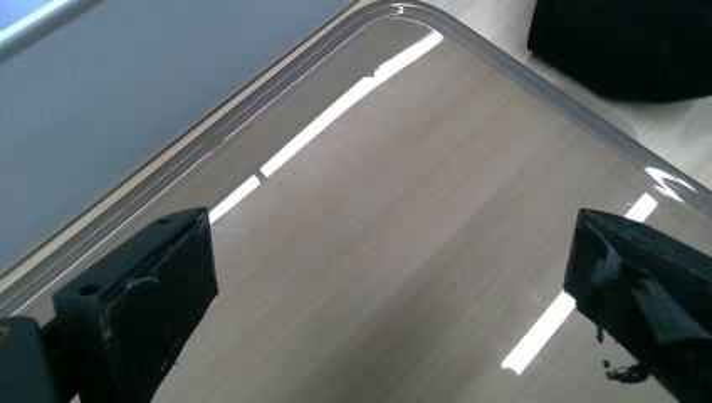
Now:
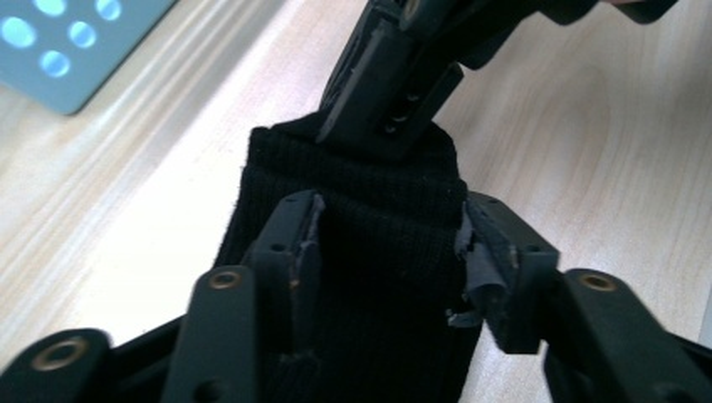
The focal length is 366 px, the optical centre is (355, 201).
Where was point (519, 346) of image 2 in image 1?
on the gripper
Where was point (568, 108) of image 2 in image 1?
out of view
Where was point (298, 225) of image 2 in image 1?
on the gripper
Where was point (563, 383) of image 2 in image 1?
on the gripper
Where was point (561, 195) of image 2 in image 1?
out of view
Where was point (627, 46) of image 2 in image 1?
out of view
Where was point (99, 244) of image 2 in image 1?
out of view
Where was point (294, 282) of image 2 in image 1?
on the gripper
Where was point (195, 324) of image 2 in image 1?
on the gripper
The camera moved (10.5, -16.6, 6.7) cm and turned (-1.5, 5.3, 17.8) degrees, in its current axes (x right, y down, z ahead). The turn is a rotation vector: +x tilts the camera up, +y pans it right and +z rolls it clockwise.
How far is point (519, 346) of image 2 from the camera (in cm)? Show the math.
Match in image 1: it moves with the camera, so can't triangulate
Depth ≈ 7.0 cm
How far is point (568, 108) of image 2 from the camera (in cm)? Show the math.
Match in image 1: out of view, so can't triangulate
Depth ≈ 14.6 cm
